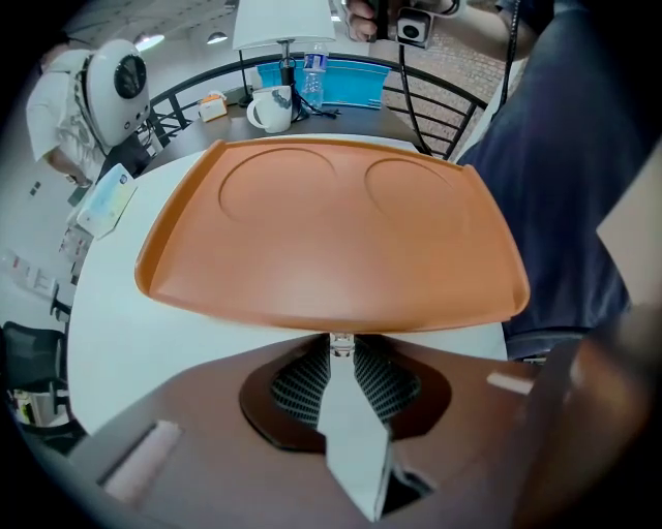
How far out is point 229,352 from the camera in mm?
115

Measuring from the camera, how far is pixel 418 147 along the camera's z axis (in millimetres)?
293

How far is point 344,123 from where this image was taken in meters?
0.321

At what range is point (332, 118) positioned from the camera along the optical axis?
0.332 metres
